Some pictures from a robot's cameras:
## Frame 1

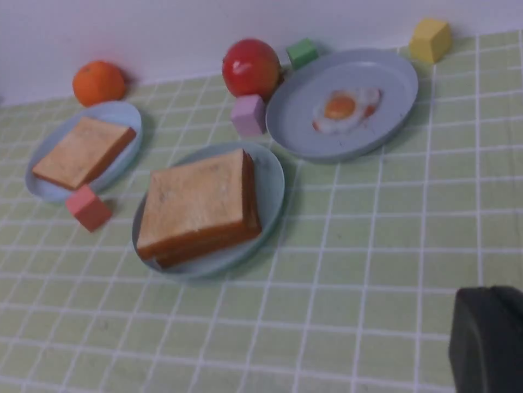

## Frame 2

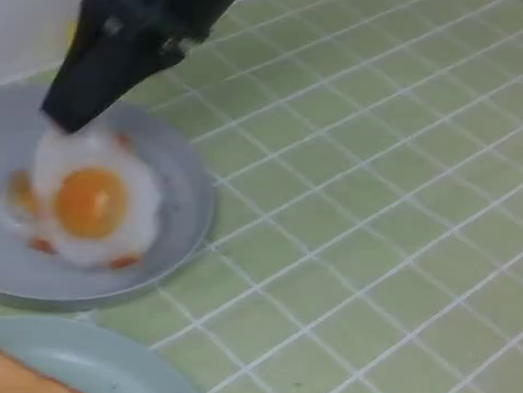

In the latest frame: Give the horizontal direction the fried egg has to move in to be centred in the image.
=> right
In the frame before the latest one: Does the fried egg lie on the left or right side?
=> right
